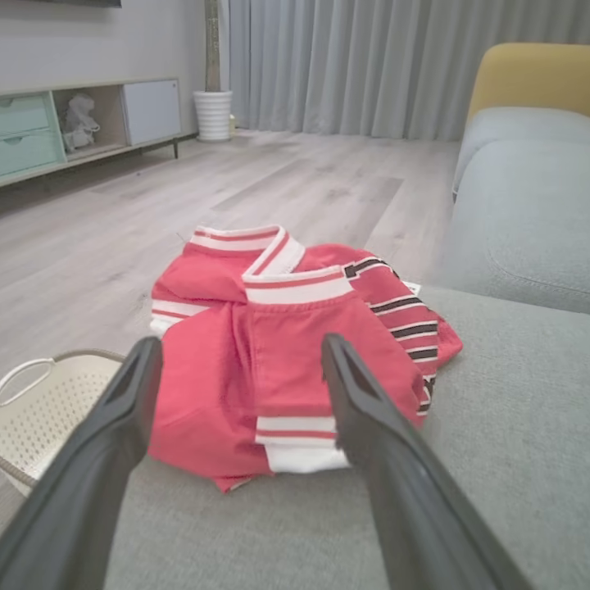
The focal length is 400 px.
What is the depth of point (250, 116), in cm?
391.6
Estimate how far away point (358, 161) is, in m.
2.646
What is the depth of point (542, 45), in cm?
213.2
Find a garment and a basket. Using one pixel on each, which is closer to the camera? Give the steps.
Garment: at (288, 361), depth ≈ 22.0 cm
Basket: at (42, 409), depth ≈ 68.1 cm
Depths: 22.0 < 68.1
Closer to the camera: garment
